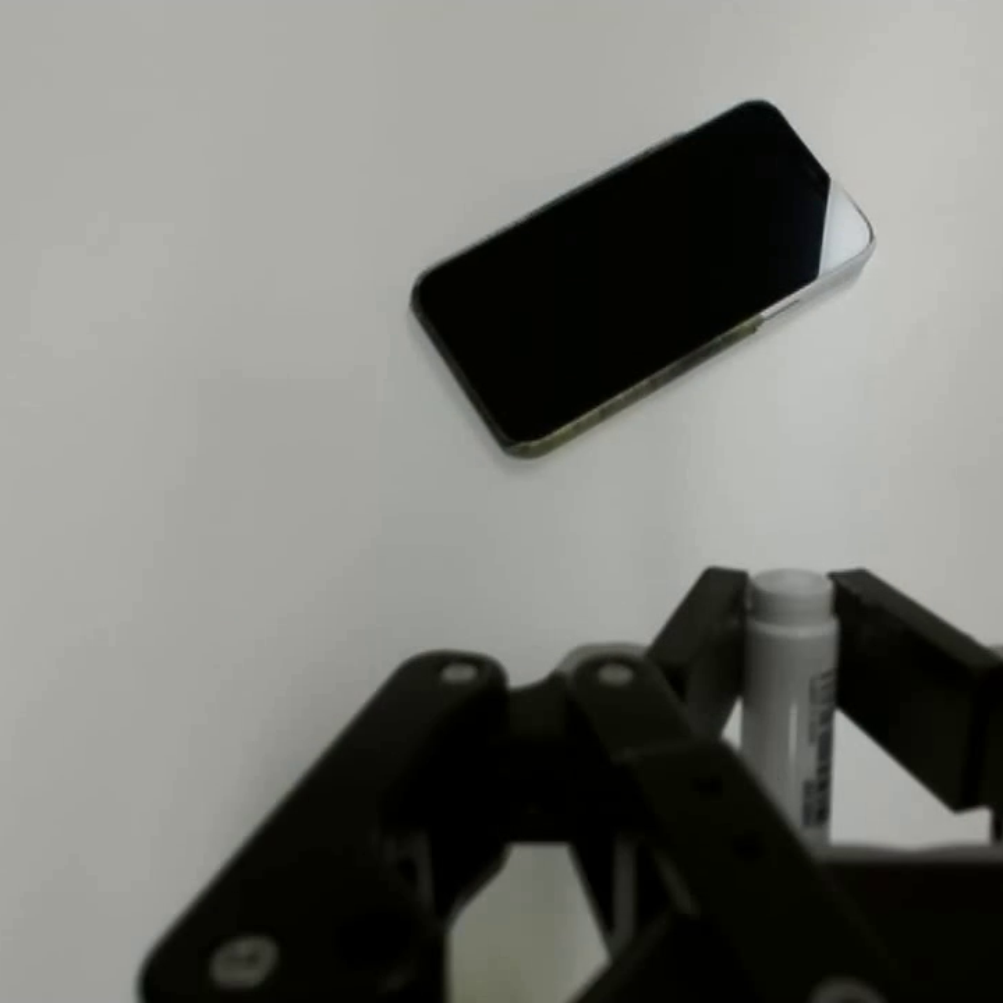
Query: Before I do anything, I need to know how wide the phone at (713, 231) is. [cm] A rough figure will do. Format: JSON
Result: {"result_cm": 8}
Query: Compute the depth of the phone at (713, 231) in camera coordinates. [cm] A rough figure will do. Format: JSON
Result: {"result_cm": 35}
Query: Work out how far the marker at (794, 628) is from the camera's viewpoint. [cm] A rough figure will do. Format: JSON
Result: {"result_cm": 15}
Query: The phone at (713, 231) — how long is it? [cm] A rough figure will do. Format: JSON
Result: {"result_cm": 15}
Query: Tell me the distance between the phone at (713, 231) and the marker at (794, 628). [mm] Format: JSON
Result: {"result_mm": 227}
